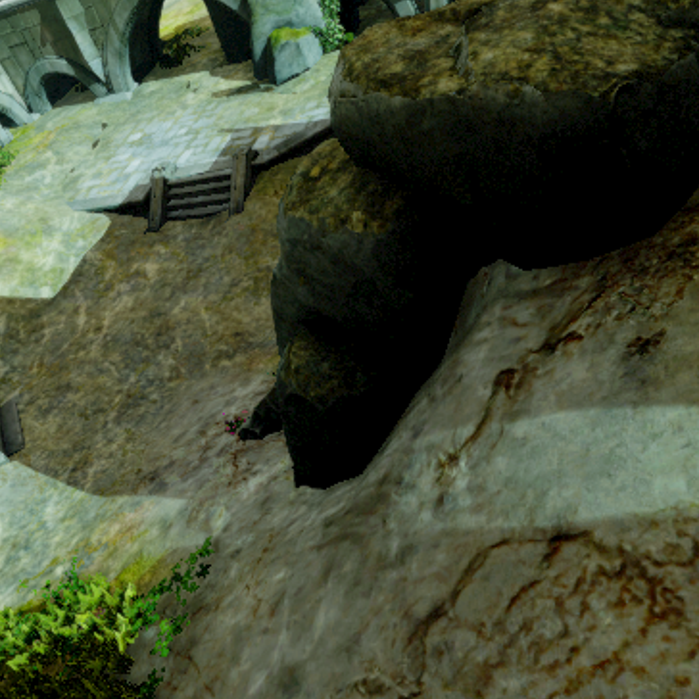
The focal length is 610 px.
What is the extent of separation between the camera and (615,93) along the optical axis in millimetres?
3632

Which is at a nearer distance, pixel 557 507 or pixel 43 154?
pixel 557 507

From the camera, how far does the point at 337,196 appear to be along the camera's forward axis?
5.26 meters

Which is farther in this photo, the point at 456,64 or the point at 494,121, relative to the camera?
the point at 456,64

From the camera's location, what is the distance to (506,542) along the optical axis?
371 centimetres

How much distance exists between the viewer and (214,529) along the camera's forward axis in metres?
7.92

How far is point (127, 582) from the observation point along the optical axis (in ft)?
27.0

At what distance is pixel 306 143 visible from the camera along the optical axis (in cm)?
1855

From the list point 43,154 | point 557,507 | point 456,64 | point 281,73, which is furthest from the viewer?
point 43,154

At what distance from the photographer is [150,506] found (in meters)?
10.0

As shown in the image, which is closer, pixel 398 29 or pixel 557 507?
pixel 557 507

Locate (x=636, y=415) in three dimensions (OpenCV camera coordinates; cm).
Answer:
(155, 36, 361)

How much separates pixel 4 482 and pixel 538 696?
1264 centimetres

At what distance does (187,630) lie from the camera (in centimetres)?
622

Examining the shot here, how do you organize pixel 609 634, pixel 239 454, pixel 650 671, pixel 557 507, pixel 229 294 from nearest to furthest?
1. pixel 650 671
2. pixel 609 634
3. pixel 557 507
4. pixel 239 454
5. pixel 229 294

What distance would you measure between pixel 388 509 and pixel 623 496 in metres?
1.89

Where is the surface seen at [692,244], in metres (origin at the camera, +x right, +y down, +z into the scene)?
(2.06, -0.65, 4.03)

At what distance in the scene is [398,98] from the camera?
439 cm

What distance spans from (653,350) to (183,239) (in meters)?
16.2

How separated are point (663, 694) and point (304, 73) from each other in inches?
896

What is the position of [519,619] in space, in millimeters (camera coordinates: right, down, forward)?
(868, 1416, 3396)

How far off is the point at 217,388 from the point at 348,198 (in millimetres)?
8969

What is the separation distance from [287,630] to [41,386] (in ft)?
41.1
